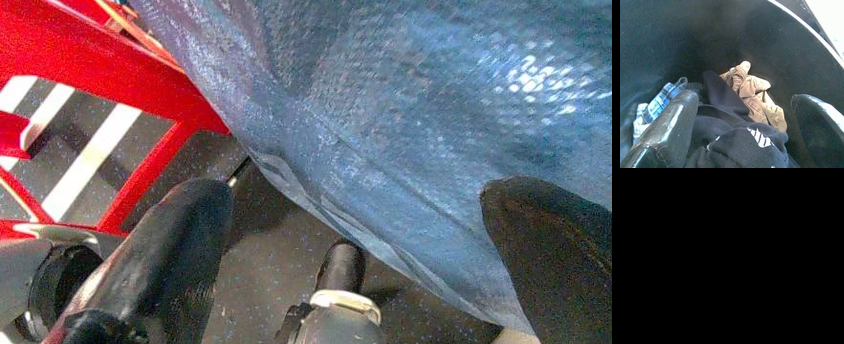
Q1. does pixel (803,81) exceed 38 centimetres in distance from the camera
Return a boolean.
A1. False

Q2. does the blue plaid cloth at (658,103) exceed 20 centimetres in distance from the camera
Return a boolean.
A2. True

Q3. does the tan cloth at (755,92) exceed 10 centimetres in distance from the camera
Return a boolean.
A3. True

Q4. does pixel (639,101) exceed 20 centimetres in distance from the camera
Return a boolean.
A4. True

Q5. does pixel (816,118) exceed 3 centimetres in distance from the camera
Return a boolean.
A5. True

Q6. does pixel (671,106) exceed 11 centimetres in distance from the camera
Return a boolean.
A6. False

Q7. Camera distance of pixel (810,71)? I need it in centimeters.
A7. Roughly 24.3 centimetres.

